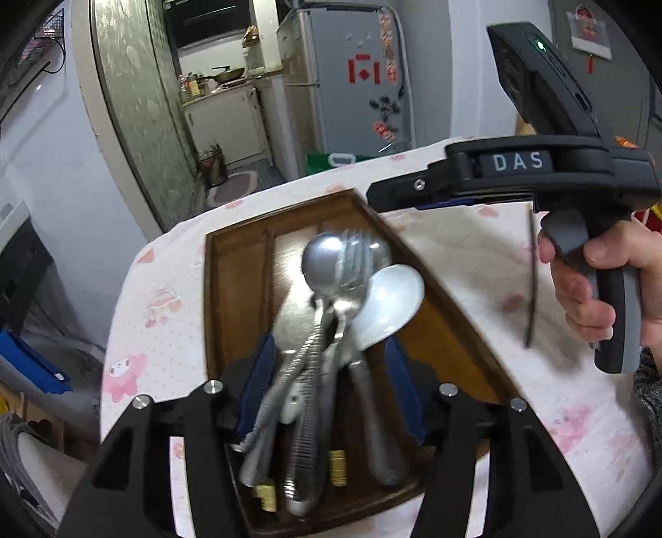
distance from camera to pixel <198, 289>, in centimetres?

24.0

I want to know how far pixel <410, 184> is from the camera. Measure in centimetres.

12.1

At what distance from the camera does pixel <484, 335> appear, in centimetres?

16.9

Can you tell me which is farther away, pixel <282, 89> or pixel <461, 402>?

pixel <282, 89>

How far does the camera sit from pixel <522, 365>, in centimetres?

14.4

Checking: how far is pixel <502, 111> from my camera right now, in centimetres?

73.4

